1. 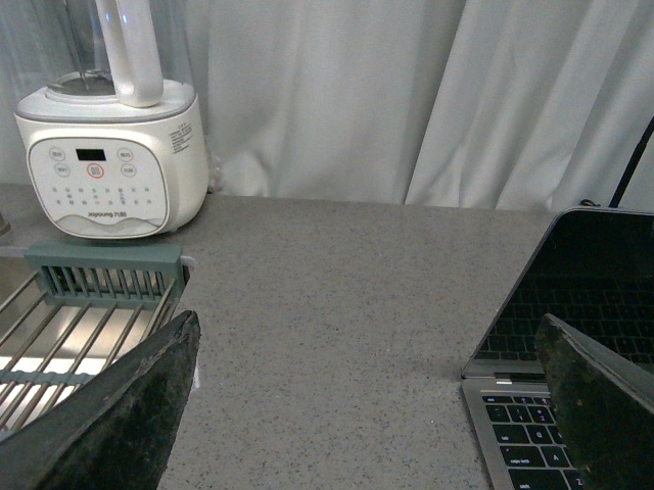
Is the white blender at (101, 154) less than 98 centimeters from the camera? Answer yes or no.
yes
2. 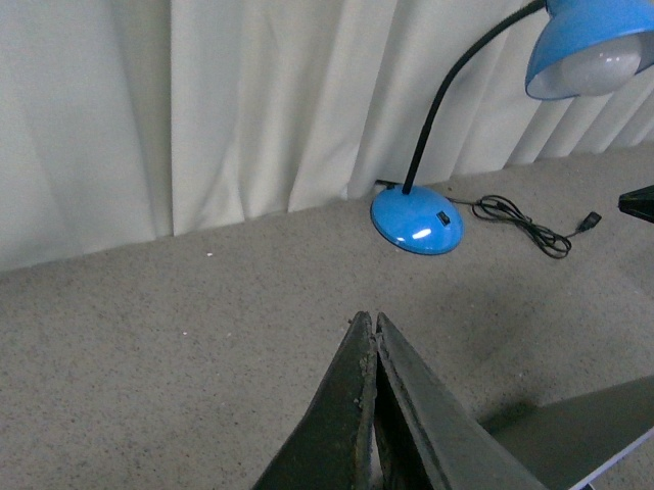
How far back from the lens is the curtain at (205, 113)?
42.3 centimeters
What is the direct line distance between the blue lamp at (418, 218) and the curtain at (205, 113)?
31.7 centimeters
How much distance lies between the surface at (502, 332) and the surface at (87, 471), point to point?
45.4 centimeters
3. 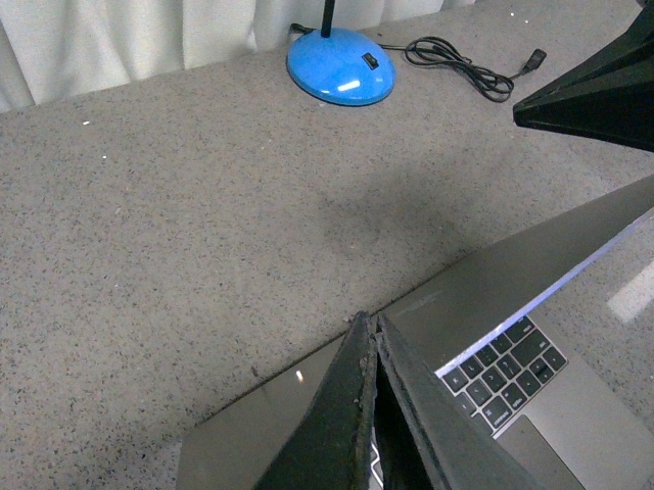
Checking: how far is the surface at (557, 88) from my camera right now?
17.3 centimeters
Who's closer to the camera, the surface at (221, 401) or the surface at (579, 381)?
the surface at (221, 401)
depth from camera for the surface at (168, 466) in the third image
26.6 centimeters
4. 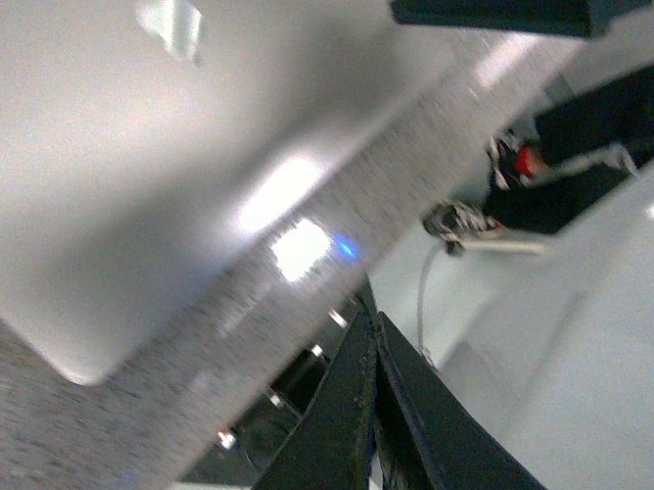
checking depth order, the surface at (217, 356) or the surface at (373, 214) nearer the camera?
the surface at (217, 356)
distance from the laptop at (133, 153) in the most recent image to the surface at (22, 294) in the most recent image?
8.3 centimeters
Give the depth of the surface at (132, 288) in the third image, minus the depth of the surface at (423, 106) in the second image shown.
-23.4 centimeters
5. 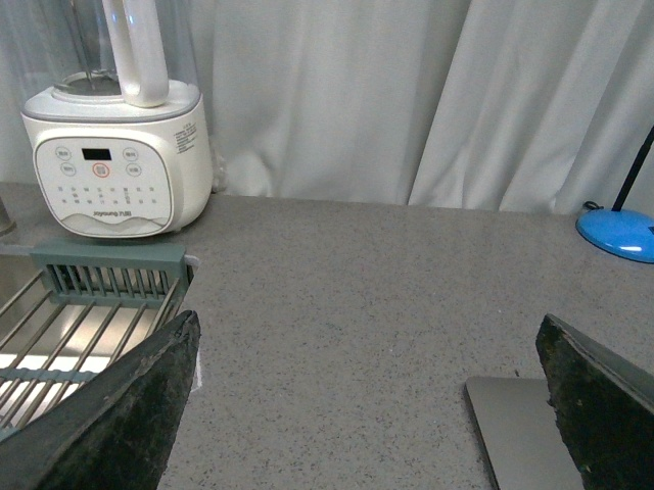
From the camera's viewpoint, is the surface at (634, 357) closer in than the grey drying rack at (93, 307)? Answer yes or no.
yes
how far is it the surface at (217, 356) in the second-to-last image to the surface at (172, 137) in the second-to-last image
11.9 centimeters
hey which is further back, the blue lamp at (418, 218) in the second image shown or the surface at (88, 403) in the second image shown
the blue lamp at (418, 218) in the second image shown
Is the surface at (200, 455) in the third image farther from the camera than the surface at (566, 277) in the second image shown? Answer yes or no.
no
